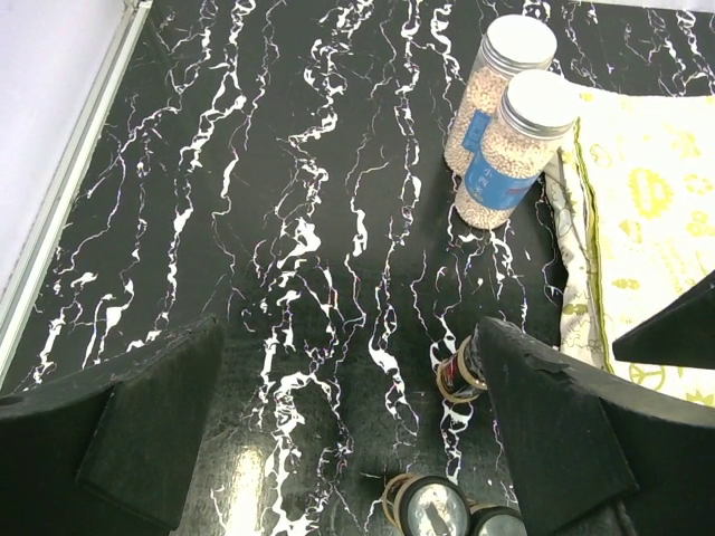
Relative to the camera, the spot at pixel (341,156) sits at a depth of 47 centimetres.
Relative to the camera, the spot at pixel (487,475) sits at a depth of 35 centimetres.
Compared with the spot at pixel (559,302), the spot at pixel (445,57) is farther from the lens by 13 centimetres.
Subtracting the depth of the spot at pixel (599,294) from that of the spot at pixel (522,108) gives -7 centimetres.
